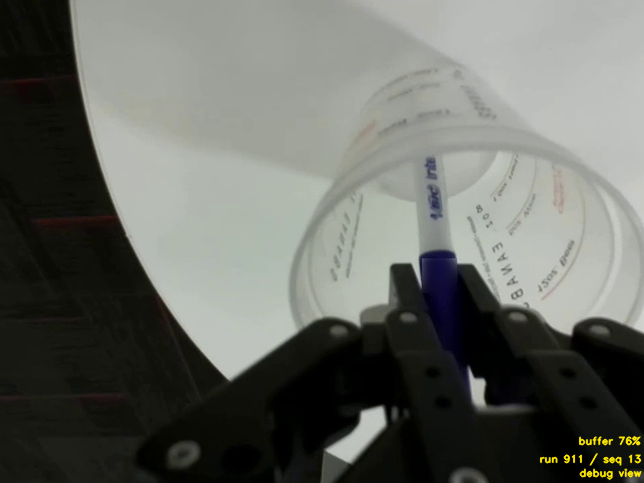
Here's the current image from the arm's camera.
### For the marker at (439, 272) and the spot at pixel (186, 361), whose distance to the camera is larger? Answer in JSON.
{"estimate": "spot at pixel (186, 361)"}

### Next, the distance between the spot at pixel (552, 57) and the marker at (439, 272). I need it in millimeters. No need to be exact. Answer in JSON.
{"estimate_mm": 110}

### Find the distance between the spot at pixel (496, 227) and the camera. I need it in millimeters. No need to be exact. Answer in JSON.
{"estimate_mm": 227}

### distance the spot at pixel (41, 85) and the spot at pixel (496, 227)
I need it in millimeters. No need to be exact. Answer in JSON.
{"estimate_mm": 933}

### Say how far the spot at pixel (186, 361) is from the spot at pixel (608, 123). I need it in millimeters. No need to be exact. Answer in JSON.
{"estimate_mm": 1246}

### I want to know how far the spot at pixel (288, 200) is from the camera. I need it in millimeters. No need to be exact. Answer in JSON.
{"estimate_mm": 233}

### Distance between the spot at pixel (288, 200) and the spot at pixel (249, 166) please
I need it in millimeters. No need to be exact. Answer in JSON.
{"estimate_mm": 25}

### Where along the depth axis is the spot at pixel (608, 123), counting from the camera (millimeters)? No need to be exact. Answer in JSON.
{"estimate_mm": 211}

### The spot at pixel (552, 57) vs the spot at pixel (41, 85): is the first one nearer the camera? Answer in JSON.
{"estimate": true}

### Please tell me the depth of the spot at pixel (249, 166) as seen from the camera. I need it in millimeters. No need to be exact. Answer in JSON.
{"estimate_mm": 222}

